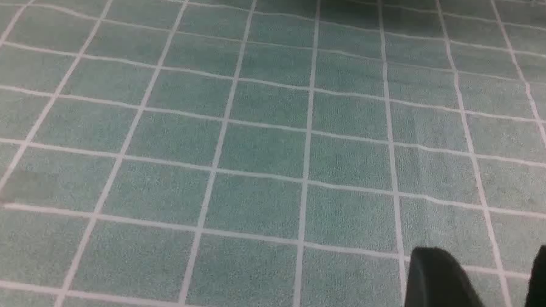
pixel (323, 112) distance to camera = 345 mm
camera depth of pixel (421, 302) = 99 mm
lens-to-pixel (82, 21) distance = 390 mm
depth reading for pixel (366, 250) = 272 mm
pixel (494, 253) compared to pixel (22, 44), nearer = Pixel (494, 253)
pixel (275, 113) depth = 340 mm
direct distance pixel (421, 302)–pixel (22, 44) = 341 mm
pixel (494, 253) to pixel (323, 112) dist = 130 mm
